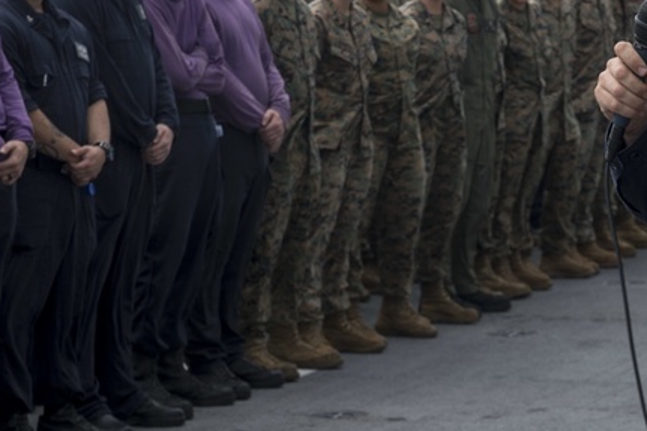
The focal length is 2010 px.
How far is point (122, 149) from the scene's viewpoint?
280 inches

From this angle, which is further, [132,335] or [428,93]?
[428,93]

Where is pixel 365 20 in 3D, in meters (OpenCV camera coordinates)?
(0.18, -0.85, 8.79)

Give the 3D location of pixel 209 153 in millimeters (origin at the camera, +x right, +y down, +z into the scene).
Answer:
(-431, -232, 7621)

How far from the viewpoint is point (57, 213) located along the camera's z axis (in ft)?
22.1

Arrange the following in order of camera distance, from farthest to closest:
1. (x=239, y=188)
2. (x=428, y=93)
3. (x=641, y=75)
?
(x=428, y=93) > (x=239, y=188) > (x=641, y=75)

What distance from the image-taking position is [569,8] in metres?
10.9

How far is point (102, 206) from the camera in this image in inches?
280

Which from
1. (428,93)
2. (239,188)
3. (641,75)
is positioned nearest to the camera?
(641,75)

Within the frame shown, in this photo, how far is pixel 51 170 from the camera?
6.67 meters

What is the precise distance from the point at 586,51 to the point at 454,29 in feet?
5.84

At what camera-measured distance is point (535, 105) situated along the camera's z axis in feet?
34.1

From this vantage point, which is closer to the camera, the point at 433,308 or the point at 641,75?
the point at 641,75

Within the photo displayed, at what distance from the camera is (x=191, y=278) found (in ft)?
25.5

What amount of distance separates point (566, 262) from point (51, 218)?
15.9 feet

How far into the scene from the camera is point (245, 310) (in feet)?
27.2

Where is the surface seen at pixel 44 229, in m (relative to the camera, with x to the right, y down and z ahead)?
(-0.92, 0.04, 6.68)

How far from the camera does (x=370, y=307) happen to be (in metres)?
10.0

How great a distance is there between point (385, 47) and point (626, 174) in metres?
5.84

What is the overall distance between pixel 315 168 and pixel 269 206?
0.92ft

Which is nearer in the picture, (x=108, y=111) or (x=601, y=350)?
(x=108, y=111)

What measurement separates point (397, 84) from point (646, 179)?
231 inches

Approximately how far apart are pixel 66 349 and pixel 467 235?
134 inches
